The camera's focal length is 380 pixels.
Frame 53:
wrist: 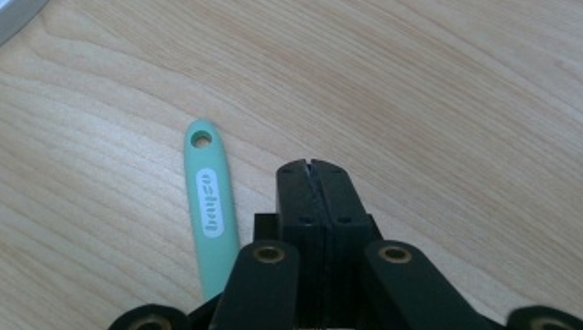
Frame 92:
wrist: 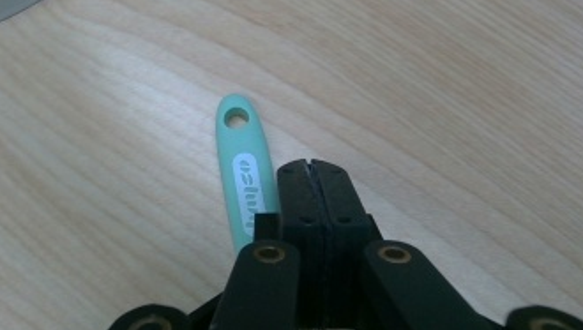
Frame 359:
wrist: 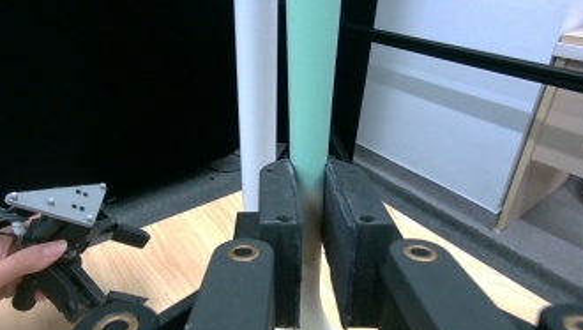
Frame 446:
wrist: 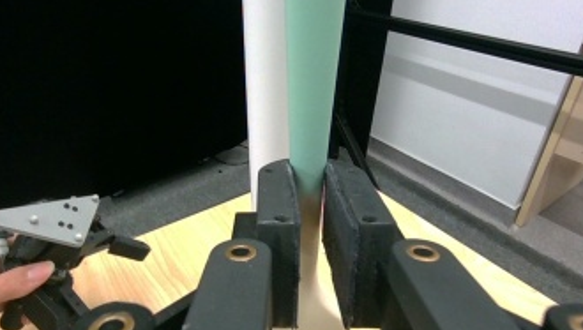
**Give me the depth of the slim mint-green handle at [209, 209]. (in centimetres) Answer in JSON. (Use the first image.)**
{"result_cm": 12.6}

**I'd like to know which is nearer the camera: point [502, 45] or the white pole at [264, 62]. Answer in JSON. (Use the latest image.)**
{"result": "white pole at [264, 62]"}

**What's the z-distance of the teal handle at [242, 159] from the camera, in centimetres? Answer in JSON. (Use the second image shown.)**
{"result_cm": 10.8}

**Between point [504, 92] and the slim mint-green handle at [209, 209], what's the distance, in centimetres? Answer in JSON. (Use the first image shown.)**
{"result_cm": 12.3}

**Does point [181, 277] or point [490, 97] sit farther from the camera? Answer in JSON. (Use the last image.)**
{"result": "point [490, 97]"}

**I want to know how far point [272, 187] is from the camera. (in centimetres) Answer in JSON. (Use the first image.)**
{"result_cm": 13.4}

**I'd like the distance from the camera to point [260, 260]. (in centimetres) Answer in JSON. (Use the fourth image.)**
{"result_cm": 6.7}

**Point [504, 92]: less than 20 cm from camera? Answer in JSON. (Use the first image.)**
{"result": true}

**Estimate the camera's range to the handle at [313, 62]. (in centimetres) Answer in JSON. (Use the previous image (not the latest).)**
{"result_cm": 8.2}

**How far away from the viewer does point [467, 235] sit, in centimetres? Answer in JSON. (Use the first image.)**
{"result_cm": 13.2}

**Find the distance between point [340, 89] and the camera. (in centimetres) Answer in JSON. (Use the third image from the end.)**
{"result_cm": 12.3}

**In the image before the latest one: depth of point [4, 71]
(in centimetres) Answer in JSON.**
{"result_cm": 106.1}

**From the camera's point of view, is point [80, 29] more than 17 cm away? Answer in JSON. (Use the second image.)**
{"result": false}

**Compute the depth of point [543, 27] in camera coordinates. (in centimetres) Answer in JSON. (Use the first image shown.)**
{"result_cm": 16.9}

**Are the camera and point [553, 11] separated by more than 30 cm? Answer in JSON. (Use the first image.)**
{"result": false}

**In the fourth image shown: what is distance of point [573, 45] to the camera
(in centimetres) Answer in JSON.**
{"result_cm": 118.4}

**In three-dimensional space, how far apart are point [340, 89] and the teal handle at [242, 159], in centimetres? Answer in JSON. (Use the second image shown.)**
{"result_cm": 4.0}

